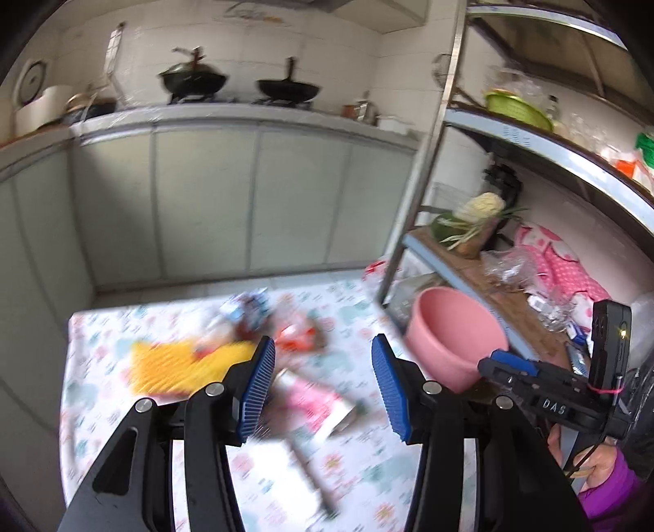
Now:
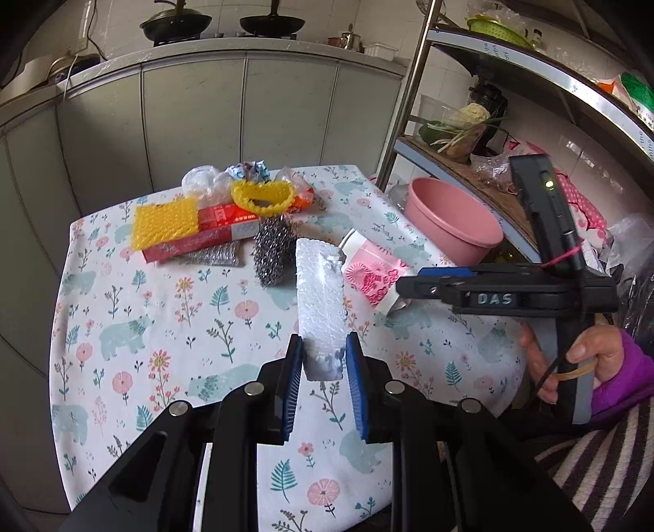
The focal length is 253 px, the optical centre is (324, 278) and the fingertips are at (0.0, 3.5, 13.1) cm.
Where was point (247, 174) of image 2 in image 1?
[245, 311]
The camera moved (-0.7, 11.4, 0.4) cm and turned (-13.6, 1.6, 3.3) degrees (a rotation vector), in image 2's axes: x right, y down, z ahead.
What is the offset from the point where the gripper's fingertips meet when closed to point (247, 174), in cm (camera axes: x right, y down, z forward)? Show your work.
In image 1: (245, 311)
Lens distortion: too large to triangulate
Depth ≈ 30.7 cm
Right of the camera ≈ -10.3 cm
Down from the camera ≈ -14.0 cm
From the fingertips = (right, down, depth) - fingertips = (-10.3, -14.0, 30.7) - (0.0, 3.5, 13.1) = (-10.3, -17.5, 17.6) cm
If I closed now, would that point be between the fingertips? no
